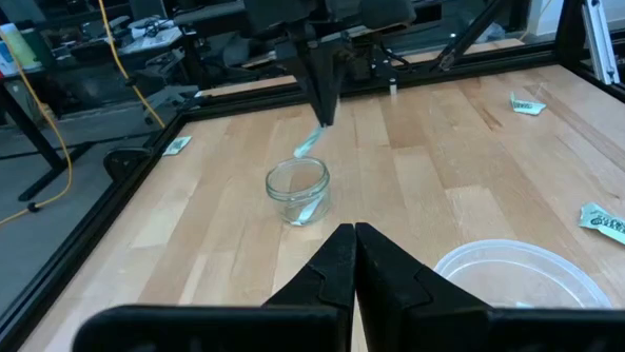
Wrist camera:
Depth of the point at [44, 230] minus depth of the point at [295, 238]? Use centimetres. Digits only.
171.8
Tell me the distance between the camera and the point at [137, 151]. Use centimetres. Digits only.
56.7
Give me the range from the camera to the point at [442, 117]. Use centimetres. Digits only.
52.3
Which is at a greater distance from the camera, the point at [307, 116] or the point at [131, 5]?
point at [131, 5]
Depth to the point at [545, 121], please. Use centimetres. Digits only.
46.1
